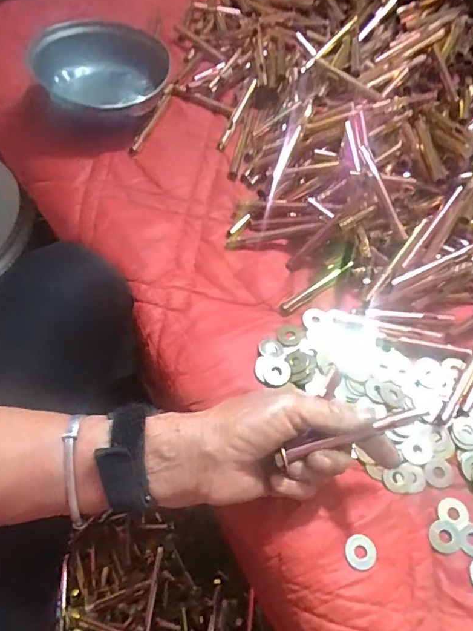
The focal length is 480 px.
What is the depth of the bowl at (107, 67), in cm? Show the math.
Edge pixels: (27, 60), (169, 72)
Real size ≈ 14.7 cm
Size in the image = sqrt((169 - 27)^2 + (72 - 60)^2) = 143 px
Distance from the camera = focal length * real size / size in the image = 480 * 14.7 / 143 = 49.3 cm
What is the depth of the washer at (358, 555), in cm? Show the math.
Edge pixels: (360, 534), (360, 571)
Real size ≈ 2.6 cm
Size in the image = 571 - 534 = 37 px
Distance from the camera = focal length * real size / size in the image = 480 * 2.6 / 37 = 33.7 cm
